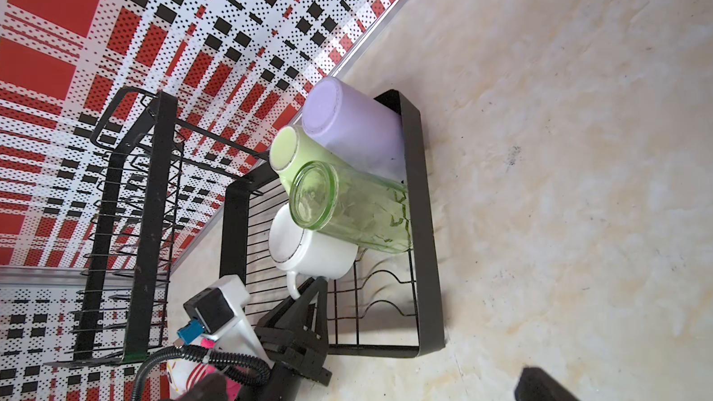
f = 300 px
### In the camera's view, shifting the gripper which way, left or right, would narrow the sideways gap to the white mug seen at (309, 253)?
Left

### From the camera's view, which way, right or left, would the white mug seen at (309, 253) need to slide to meet the gripper?
Right

